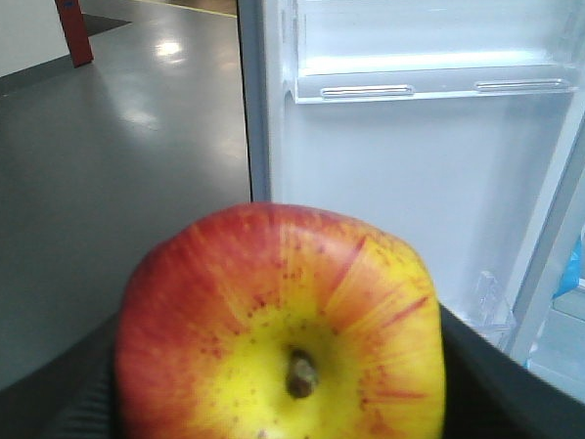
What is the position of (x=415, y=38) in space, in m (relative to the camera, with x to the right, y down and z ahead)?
(0.118, -0.175, 0.465)

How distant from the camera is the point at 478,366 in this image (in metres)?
0.083

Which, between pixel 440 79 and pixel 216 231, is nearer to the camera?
pixel 216 231

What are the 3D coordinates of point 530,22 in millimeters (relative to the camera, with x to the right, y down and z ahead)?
(226, -187, 461)

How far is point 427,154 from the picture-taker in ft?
1.789

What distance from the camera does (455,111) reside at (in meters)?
0.515

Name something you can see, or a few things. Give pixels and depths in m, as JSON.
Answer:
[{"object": "apple", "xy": [282, 324], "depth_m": 0.088}]

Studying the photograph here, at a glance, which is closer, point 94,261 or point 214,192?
point 94,261

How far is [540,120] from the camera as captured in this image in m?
0.516

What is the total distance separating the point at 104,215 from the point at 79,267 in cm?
32.7

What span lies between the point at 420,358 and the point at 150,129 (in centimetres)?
284.9

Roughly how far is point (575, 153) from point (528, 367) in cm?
59.5

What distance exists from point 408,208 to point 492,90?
0.648 ft

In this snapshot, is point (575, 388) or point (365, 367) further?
point (575, 388)

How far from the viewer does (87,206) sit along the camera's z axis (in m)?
2.172

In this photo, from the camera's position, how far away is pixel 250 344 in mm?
87

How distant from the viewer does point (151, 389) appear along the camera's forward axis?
0.084 metres

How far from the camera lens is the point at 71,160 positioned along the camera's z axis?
2.493 m
